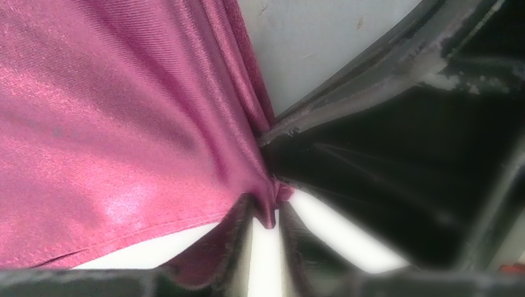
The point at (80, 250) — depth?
About 161 millimeters.

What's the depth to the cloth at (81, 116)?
About 128 millimeters.

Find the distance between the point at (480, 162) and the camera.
About 79 millimeters.

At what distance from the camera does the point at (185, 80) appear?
About 125 millimeters.

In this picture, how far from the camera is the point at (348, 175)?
About 110 millimeters.

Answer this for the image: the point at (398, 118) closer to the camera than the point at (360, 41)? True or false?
True.

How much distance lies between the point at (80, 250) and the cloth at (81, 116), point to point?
About 69 millimeters.

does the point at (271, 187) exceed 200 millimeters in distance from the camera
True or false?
False.

